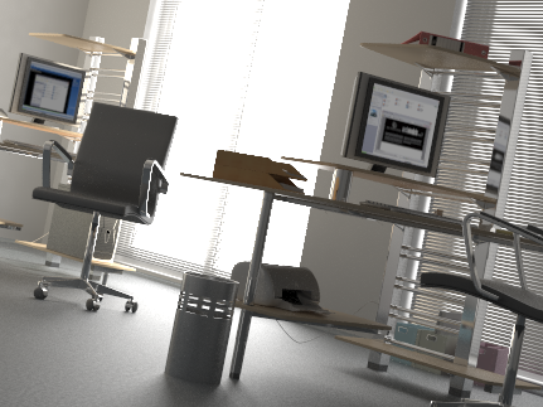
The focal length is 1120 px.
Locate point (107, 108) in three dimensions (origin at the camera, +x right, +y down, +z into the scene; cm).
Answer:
(-89, -51, 598)

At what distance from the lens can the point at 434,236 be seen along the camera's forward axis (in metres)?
6.41

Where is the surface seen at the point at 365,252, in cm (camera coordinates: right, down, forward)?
(55, 28, 664)

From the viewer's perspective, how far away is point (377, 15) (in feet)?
22.4

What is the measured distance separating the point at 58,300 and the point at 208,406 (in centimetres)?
217

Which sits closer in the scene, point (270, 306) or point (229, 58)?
point (270, 306)

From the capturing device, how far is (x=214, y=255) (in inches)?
306

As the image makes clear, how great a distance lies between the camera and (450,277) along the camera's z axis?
13.4 feet

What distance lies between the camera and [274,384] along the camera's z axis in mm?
4308

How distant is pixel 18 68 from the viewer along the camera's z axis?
6.76 m

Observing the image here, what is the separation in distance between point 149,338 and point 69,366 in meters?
1.11

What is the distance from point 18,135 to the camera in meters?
8.65

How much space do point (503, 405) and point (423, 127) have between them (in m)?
1.39

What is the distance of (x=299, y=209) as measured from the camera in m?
7.13

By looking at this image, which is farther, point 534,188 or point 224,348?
point 534,188

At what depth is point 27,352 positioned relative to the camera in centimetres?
388

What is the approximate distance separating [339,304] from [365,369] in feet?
4.58

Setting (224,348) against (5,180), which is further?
(5,180)

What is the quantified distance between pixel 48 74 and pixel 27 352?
3.32 m

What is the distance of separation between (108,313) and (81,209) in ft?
1.97

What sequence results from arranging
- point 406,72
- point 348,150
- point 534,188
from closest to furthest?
1. point 348,150
2. point 534,188
3. point 406,72

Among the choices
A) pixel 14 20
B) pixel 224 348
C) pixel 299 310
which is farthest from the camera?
pixel 14 20

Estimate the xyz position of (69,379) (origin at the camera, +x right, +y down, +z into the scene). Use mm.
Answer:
(-641, 561, 3538)
